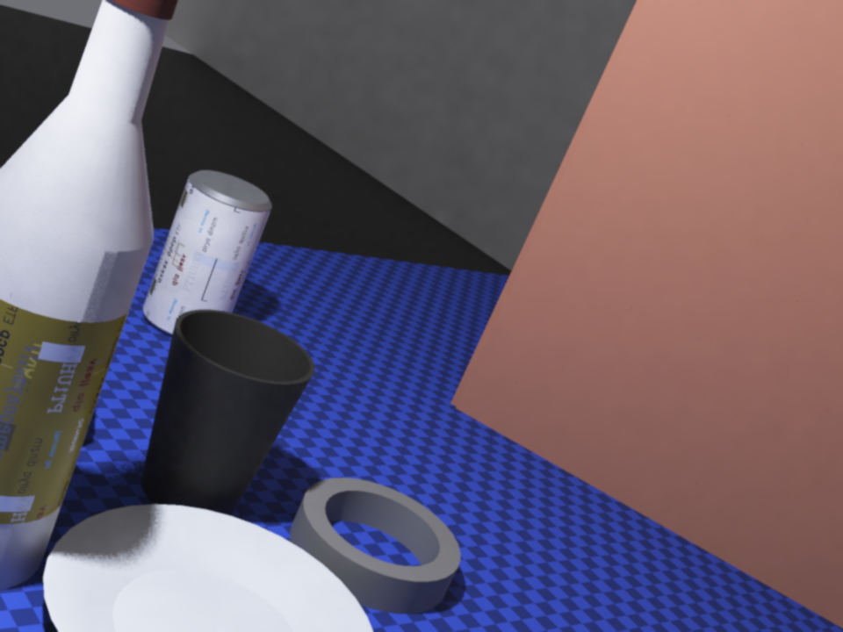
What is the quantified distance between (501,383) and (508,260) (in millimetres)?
3568

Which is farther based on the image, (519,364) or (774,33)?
(519,364)

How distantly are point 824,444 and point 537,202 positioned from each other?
3592 mm

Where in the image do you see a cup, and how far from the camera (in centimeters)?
(220,408), 64.5 centimeters

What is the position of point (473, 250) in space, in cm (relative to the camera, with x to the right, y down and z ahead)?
(20.5, -25.7, 456.0)

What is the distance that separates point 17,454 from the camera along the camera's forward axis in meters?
0.530

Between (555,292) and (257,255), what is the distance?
13.26 inches

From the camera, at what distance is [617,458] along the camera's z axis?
3.109ft

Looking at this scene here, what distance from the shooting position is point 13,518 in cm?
54.6

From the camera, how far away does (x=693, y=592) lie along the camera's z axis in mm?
857

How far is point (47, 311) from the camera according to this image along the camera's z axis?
1.654 ft

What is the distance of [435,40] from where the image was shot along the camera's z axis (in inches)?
188.09

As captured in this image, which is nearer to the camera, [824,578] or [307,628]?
[307,628]

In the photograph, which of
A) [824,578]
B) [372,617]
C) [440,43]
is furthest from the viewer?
[440,43]

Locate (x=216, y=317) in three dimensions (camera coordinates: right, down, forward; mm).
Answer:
(-124, 1, 703)

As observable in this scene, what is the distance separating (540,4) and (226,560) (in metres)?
4.053

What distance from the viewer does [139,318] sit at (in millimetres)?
904

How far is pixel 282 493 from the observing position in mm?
751
